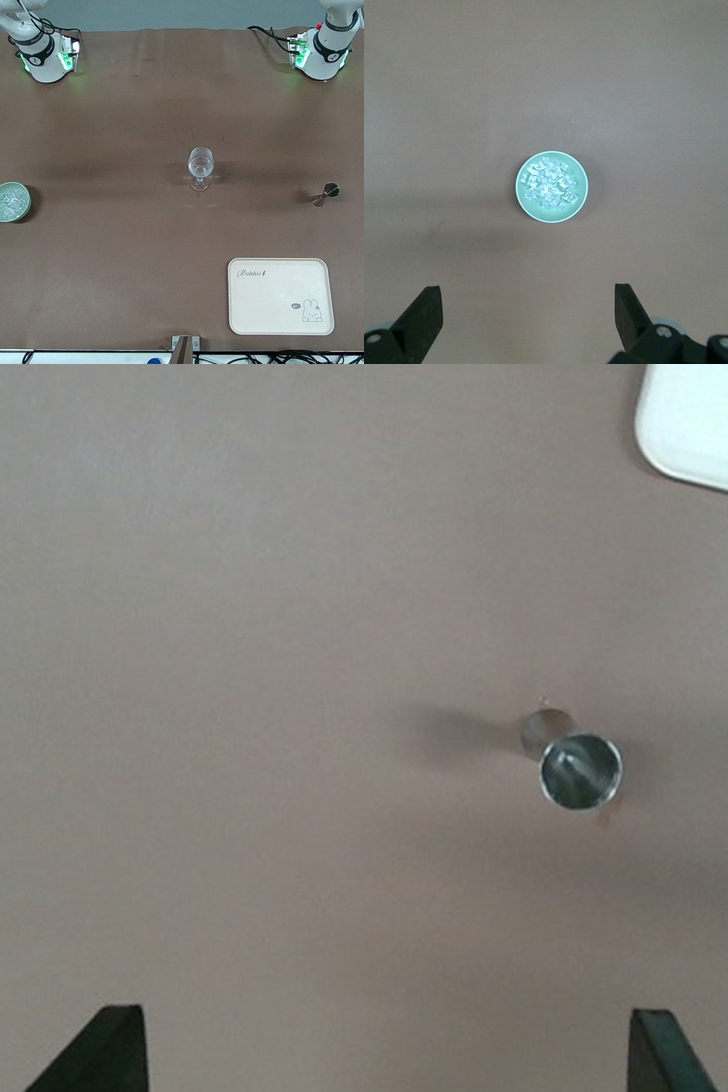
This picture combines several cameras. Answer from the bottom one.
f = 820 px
Distance from the claw tips to the small metal cup at pixel (583,769) is estimated at 333 millimeters.
